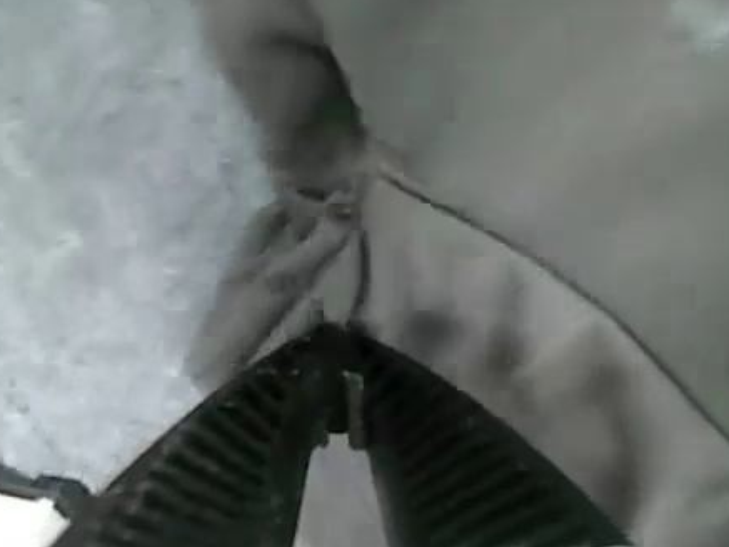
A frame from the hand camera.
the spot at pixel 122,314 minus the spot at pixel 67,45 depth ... 3.1 centimetres.
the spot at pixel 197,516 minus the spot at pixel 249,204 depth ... -4.1 centimetres.
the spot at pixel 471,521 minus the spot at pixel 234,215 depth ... -4.5 centimetres.
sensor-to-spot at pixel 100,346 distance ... 15.9 centimetres.
